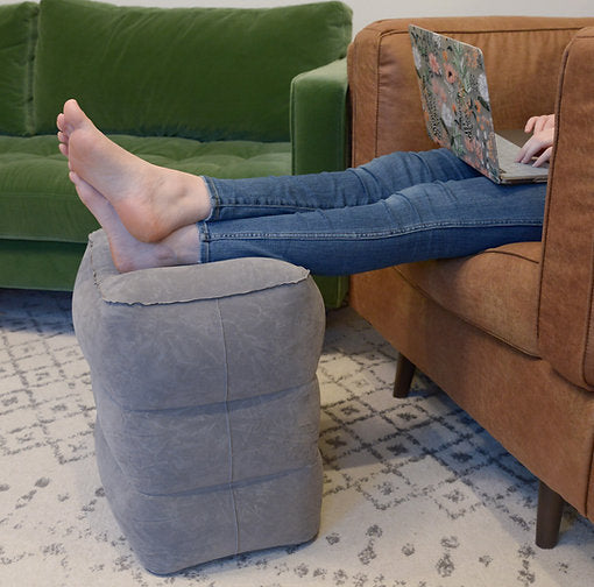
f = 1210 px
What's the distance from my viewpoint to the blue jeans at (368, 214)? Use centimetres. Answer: 179.9 centimetres
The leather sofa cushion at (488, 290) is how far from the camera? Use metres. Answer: 1.776 metres
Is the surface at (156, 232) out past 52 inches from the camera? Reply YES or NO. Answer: YES
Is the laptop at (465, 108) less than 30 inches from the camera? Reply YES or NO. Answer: NO
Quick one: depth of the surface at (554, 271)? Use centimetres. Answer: 162.3 centimetres
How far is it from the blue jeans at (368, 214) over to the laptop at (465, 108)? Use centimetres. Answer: 21.9 centimetres
